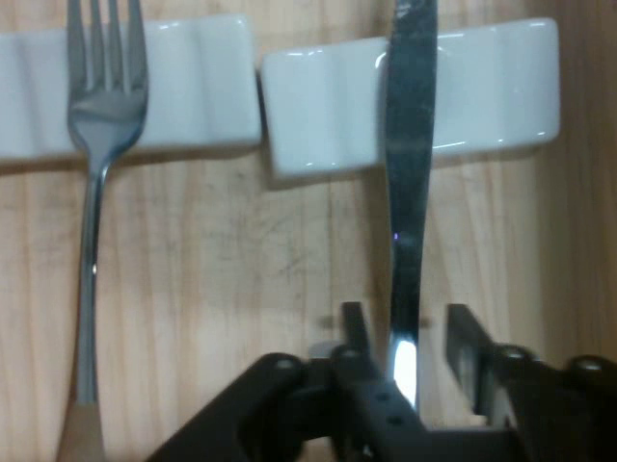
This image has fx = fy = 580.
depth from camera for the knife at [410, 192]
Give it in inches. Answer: 7.6 in.
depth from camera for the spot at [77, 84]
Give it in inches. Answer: 7.5 in.
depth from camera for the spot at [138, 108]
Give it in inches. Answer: 7.6 in.
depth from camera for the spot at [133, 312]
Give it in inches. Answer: 8.4 in.
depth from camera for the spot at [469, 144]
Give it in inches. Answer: 7.8 in.
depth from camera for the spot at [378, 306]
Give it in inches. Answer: 8.4 in.
